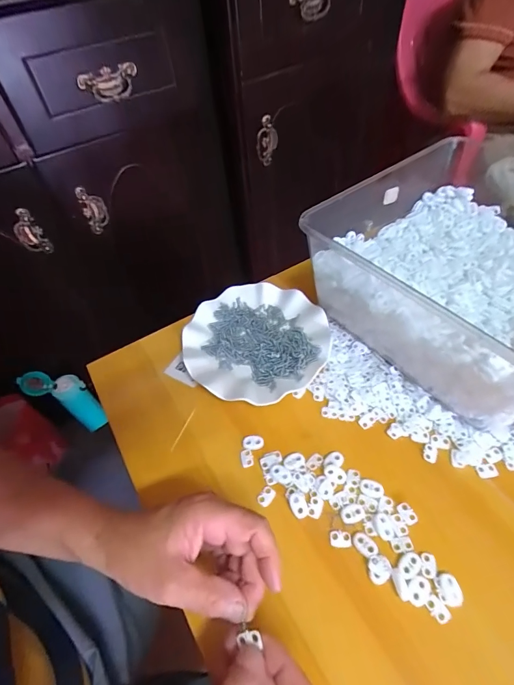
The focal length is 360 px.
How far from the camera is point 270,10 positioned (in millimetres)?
635

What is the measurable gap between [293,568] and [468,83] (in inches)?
38.65

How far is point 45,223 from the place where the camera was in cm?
65.8

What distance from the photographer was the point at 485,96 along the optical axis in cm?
78.8

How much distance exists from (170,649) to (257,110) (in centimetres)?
91.5

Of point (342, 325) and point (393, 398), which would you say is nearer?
point (393, 398)

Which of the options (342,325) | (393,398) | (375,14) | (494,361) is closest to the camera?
(494,361)

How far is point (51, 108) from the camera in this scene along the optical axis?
0.530 m

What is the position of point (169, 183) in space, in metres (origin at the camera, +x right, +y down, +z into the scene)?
(-0.148, -0.270, 0.616)

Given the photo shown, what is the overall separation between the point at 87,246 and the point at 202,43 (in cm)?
43.8

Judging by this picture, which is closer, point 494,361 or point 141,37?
point 494,361

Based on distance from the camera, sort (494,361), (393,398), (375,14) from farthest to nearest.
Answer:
(375,14) → (393,398) → (494,361)

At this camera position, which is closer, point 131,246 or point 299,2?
point 299,2

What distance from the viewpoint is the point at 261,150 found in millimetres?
712

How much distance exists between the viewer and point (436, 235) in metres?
0.500

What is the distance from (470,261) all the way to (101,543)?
1.665 ft

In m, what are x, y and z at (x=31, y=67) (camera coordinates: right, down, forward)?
(-0.290, -0.354, 0.467)

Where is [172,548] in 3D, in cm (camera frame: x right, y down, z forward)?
(-6.0, 14.6, 25.8)

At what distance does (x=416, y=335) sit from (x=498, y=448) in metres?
0.142

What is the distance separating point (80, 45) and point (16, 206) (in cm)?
26.1

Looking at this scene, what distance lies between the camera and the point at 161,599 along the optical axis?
0.808 feet

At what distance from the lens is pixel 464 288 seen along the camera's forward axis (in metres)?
0.438

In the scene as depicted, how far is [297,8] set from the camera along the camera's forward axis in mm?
594
